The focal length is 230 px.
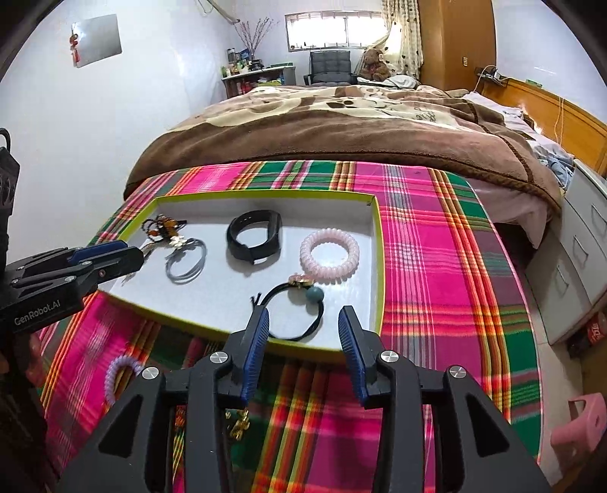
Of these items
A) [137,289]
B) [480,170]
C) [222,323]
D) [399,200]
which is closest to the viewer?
[222,323]

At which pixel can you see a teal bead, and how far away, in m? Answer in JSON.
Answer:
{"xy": [315, 294], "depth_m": 0.167}

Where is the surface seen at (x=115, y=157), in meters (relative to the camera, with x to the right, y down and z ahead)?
(-1.226, -0.639, 1.072)

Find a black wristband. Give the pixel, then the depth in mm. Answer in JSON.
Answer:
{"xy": [255, 234], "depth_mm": 236}

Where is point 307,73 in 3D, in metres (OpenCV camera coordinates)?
(0.070, -2.148, 2.150)

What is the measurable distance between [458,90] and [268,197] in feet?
7.191

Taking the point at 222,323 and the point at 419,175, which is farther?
the point at 419,175

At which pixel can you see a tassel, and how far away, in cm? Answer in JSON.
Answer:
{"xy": [162, 225], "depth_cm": 23.9}

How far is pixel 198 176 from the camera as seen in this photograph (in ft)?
1.200

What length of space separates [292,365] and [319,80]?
8.885 ft

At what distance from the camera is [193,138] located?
2.280ft

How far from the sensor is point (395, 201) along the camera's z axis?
0.256m

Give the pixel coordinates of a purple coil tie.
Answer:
[121, 376]

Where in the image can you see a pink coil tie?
(328, 253)

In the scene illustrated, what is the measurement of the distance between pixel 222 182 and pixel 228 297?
0.213 metres

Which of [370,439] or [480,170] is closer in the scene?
[370,439]

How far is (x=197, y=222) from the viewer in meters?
0.264

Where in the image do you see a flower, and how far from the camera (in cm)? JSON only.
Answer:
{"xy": [187, 262], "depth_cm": 22.0}

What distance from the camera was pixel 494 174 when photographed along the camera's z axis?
47.6 centimetres

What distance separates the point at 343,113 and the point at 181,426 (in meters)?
0.919

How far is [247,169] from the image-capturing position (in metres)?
0.351

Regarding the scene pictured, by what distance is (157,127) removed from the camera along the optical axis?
1.371 metres

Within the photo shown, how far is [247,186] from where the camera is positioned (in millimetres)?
311
